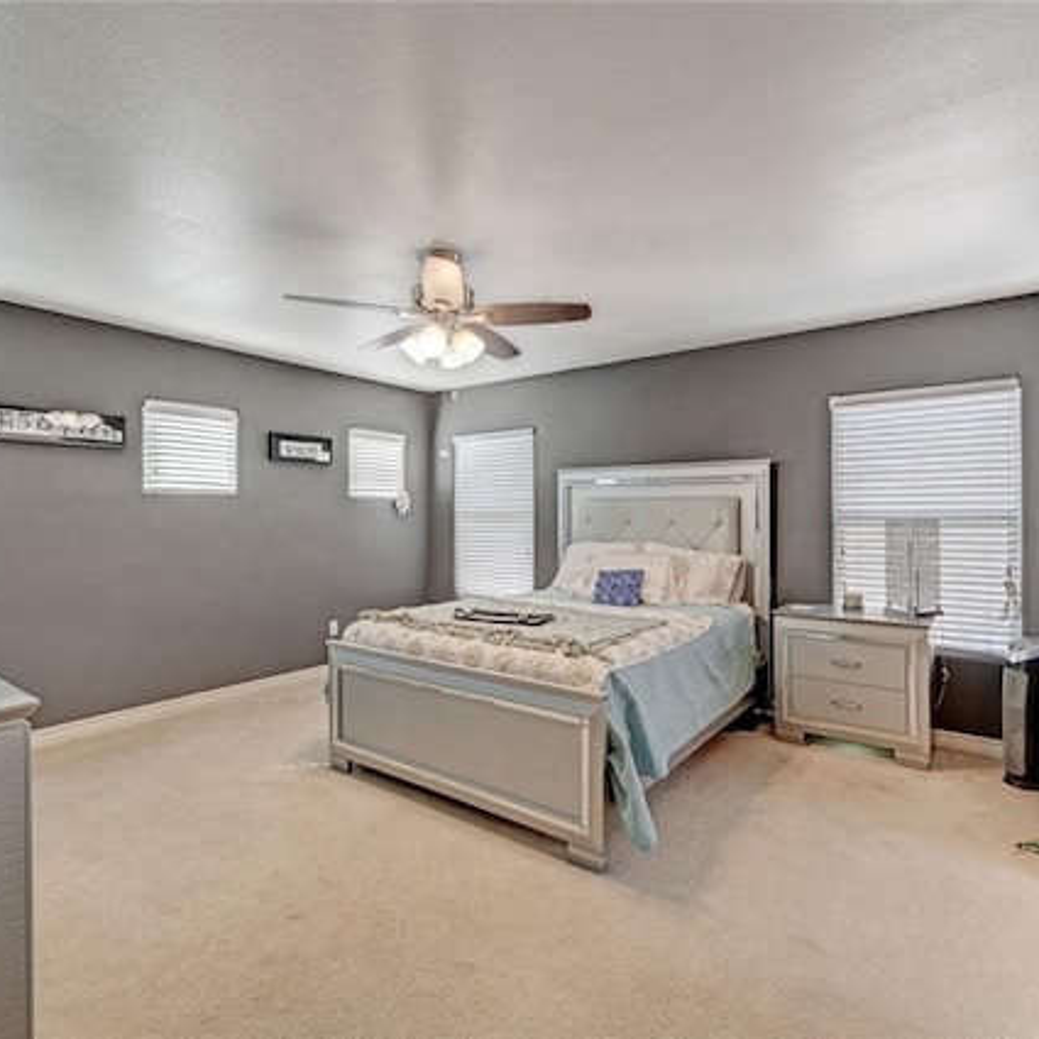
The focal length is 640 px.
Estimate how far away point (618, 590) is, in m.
4.22
